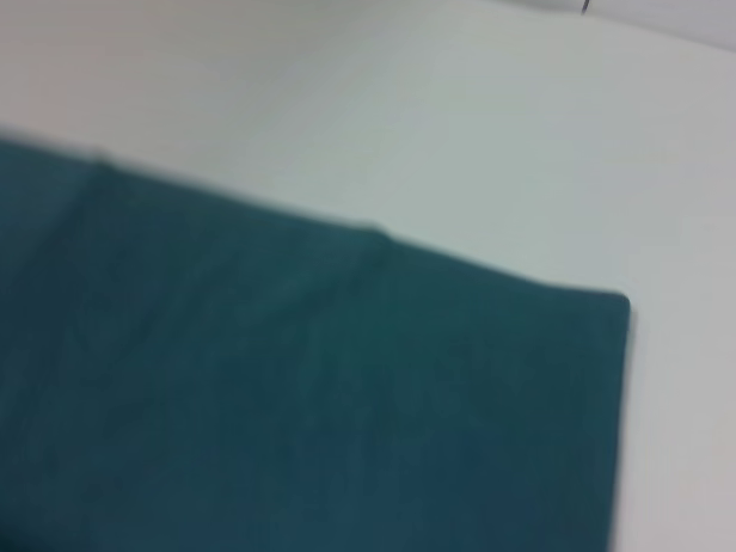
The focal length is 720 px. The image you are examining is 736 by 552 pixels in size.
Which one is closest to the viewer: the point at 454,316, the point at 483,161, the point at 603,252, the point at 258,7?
the point at 454,316

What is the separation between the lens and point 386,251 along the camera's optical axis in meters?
0.469

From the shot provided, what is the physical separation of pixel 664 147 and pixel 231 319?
0.399 m

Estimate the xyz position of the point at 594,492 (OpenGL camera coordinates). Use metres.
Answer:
(0.110, -0.106, -0.353)

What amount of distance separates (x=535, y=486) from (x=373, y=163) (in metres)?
0.278

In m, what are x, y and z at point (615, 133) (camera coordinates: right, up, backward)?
(0.210, 0.121, -0.614)

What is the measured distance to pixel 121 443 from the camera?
1.152ft

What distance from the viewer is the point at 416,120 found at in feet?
1.948

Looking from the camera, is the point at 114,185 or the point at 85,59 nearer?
the point at 114,185

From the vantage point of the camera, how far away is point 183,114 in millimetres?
560

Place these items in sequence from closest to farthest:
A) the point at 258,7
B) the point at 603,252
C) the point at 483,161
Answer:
the point at 603,252 < the point at 483,161 < the point at 258,7

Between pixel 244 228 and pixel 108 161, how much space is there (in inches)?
4.52

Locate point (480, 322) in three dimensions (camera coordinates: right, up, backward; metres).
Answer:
(0.067, -0.028, -0.431)

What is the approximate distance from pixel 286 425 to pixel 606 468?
0.162m

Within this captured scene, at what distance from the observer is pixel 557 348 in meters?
0.421

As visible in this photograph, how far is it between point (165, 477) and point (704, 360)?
30.8 centimetres

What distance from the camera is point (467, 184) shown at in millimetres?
535

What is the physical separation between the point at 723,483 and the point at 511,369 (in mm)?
118

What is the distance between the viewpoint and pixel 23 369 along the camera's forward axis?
14.83 inches

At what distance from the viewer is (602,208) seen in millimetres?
531

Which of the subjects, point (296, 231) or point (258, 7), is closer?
point (296, 231)

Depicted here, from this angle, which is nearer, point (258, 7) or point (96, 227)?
point (96, 227)

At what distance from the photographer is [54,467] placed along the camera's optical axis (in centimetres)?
34.0
